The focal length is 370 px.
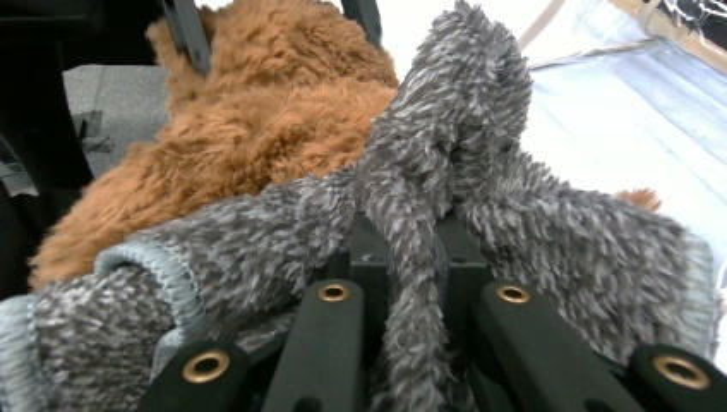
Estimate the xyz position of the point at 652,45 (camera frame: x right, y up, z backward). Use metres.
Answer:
(0.298, 0.165, -0.381)

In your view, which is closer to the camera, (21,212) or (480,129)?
(480,129)

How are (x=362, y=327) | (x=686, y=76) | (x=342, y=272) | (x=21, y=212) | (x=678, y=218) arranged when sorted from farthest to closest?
(x=686, y=76) → (x=21, y=212) → (x=678, y=218) → (x=342, y=272) → (x=362, y=327)

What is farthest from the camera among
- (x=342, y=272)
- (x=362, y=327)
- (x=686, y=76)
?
(x=686, y=76)

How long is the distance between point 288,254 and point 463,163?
1.96 inches

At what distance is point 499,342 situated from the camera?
0.06 metres

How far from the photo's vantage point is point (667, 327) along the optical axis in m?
0.08

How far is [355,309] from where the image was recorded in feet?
0.21

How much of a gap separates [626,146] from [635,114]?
48 millimetres

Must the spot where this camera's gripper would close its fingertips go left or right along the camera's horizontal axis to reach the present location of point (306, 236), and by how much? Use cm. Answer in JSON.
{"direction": "left", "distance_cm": 2.3}

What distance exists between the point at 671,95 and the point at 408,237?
0.38 metres

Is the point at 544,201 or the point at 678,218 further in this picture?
the point at 678,218

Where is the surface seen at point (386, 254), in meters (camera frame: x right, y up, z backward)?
(0.005, -0.010, -0.079)

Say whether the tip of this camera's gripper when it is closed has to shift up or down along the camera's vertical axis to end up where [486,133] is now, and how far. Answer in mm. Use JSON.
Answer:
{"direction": "up", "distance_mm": 25}

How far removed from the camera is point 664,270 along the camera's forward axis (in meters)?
0.08

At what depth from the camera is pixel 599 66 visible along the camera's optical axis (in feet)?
1.18

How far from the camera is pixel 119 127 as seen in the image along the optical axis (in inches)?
50.02

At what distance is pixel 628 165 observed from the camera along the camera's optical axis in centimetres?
27.7

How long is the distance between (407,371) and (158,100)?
1.56 metres

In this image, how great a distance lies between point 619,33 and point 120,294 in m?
0.50

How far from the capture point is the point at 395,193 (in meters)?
0.09

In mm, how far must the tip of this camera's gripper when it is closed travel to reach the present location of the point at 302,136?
72

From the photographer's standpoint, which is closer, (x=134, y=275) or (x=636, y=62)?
(x=134, y=275)

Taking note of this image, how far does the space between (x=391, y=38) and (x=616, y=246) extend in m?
0.35

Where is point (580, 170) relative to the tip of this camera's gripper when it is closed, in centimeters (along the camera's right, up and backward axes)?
(15.1, 3.2, -16.0)

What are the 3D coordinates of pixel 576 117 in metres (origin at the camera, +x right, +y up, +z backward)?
(0.179, 0.074, -0.311)

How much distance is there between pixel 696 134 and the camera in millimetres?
299
